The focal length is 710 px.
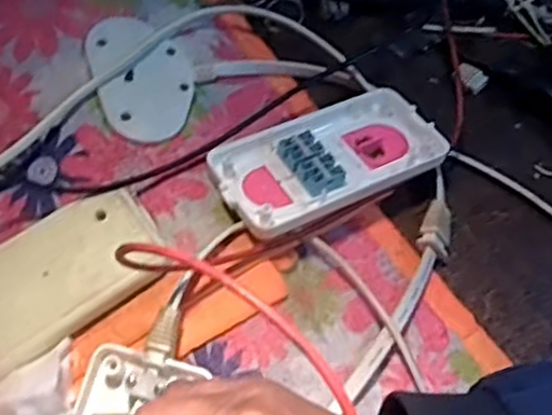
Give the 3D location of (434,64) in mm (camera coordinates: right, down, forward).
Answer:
(98, -89, 451)

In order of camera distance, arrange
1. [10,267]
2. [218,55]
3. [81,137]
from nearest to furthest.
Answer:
[10,267], [81,137], [218,55]

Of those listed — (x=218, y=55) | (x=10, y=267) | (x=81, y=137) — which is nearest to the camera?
(x=10, y=267)

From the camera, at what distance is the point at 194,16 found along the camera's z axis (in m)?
0.43

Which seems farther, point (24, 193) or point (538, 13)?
point (538, 13)

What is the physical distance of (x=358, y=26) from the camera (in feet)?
1.50

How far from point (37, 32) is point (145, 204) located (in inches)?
4.95

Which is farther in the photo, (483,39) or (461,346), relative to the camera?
(483,39)

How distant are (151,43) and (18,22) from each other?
3.10 inches

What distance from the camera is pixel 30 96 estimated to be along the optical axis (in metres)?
0.39

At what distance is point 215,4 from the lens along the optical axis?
1.466 feet

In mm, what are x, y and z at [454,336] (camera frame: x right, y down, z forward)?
(92, 67, 369)

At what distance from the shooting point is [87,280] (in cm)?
33.8

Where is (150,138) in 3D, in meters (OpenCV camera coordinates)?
(-0.068, -0.037, 0.381)

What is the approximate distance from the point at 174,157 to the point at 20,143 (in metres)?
0.08

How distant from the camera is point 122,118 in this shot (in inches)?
14.93

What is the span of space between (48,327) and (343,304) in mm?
148

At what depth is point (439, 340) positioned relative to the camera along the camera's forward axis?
367 millimetres

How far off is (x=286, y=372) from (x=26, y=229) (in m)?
0.15

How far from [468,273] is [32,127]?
0.817 ft

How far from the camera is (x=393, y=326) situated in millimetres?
354

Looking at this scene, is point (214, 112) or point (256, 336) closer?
point (256, 336)

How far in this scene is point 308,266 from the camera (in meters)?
0.38
